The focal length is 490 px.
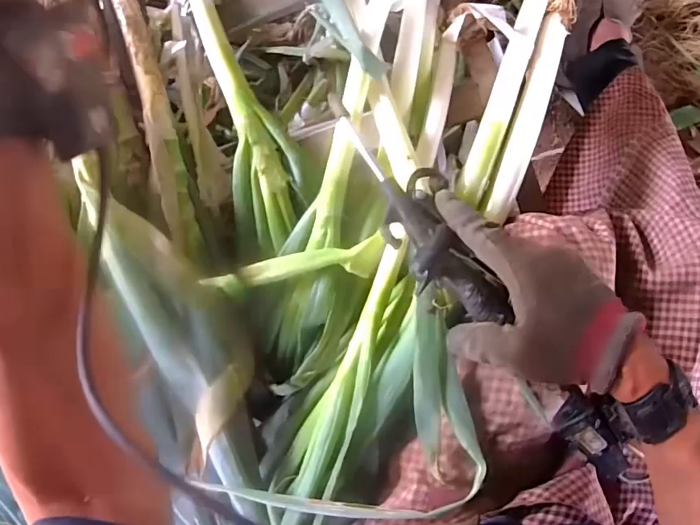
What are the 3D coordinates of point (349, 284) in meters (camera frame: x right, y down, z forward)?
(0.000, 0.020, 0.455)

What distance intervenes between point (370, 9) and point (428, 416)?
0.36 metres

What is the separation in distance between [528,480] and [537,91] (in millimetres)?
357

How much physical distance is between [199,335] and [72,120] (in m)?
0.30

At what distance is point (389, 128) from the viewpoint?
1.398 feet

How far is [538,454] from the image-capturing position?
39.3cm

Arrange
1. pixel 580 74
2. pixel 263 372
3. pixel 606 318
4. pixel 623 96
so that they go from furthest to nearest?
pixel 580 74 → pixel 623 96 → pixel 263 372 → pixel 606 318

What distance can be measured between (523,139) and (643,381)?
25.1 cm

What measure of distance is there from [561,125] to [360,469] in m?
0.60

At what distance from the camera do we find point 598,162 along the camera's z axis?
0.59 metres

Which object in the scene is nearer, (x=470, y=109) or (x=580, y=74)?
(x=470, y=109)

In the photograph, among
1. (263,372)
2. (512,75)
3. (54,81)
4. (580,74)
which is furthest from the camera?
(580,74)

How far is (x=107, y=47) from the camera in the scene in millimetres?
459

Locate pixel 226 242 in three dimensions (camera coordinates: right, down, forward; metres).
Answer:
(-0.128, -0.021, 0.502)

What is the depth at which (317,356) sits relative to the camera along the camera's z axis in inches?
17.84

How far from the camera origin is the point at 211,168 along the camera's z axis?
1.630 feet

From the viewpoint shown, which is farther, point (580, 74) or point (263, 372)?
point (580, 74)

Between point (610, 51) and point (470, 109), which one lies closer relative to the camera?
point (470, 109)

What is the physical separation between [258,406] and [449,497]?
0.758ft

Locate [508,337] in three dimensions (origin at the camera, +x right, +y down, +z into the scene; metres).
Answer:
(0.102, 0.047, 0.300)

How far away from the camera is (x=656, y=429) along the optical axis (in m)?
0.26

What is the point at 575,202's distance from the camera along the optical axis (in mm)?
617

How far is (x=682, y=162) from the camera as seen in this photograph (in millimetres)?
488
